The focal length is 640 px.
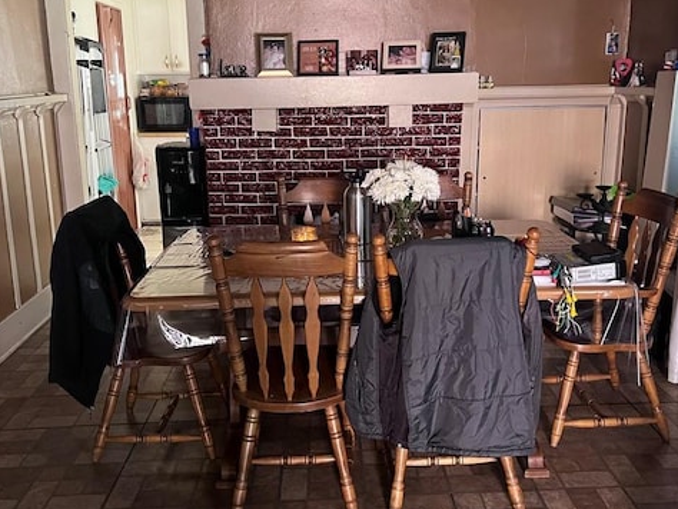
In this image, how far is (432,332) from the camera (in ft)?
5.95

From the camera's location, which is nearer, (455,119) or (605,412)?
(605,412)

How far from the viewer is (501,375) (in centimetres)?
185

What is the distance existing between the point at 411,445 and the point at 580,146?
8.64 feet

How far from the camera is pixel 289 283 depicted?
2.15 metres

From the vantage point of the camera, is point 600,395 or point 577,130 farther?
point 577,130

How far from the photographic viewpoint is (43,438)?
8.53 ft

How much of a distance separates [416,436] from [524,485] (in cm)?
60

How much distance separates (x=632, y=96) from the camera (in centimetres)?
356

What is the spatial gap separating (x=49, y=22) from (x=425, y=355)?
3304 millimetres

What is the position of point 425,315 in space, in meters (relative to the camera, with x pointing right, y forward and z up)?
(0.24, 1.79, -0.17)

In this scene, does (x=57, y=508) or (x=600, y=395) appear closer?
(x=57, y=508)

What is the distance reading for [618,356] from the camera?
315 centimetres

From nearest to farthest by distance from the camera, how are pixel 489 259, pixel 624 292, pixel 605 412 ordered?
pixel 489 259 < pixel 624 292 < pixel 605 412

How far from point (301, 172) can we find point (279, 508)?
2.15 m

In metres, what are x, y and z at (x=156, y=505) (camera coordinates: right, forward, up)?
(-0.60, 2.19, -0.83)

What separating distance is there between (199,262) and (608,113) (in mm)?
2683

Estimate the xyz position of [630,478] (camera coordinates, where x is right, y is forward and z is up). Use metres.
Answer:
(1.01, 2.26, -0.77)

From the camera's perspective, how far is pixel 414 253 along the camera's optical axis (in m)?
1.73

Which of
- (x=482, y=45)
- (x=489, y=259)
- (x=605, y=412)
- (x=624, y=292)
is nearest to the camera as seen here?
(x=489, y=259)

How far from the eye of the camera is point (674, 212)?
88.9 inches

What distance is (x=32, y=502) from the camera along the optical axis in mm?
2219

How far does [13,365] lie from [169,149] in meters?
1.83
